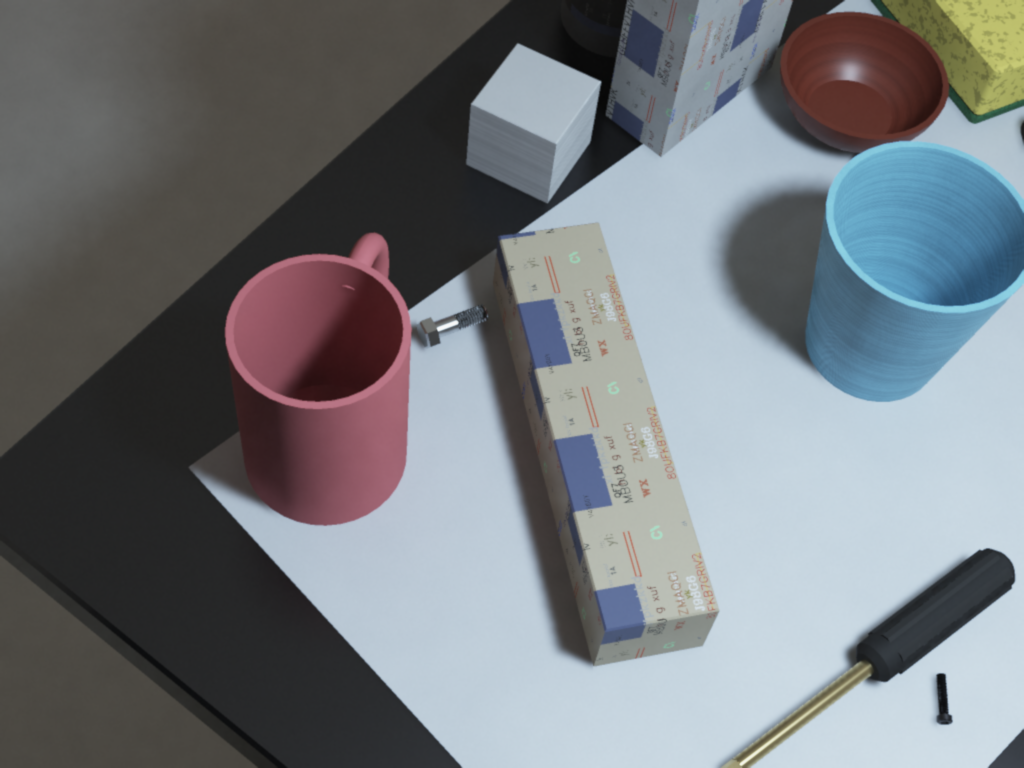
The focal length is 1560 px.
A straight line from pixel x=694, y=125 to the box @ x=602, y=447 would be 212 millimetres long.
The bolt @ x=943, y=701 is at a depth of 622 millimetres.
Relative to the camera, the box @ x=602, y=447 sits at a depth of 633 millimetres.
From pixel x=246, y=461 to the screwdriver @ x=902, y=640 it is 274 millimetres.
